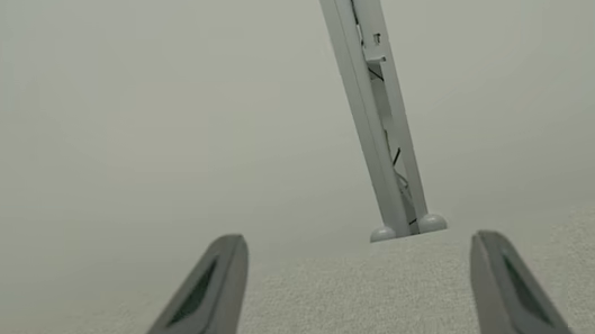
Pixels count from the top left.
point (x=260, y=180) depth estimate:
0.752 metres
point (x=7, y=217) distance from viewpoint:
0.837 metres
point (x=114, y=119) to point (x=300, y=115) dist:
0.248 metres
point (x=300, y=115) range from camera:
0.705 metres
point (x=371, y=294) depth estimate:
0.403 metres
